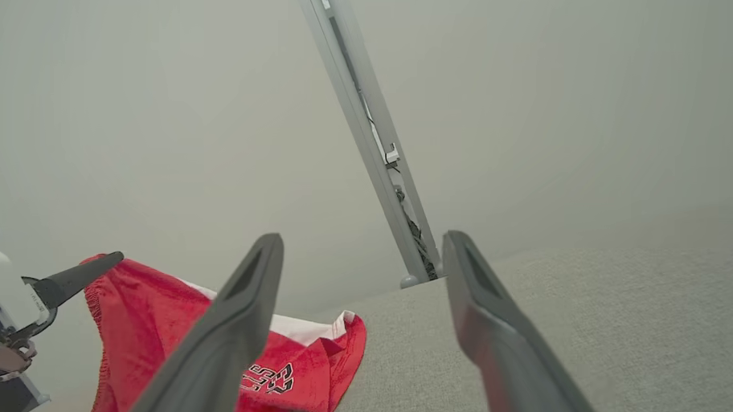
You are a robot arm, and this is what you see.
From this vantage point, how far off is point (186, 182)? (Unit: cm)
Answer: 72.5 centimetres
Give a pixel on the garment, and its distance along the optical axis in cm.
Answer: (294, 371), 37.3 centimetres
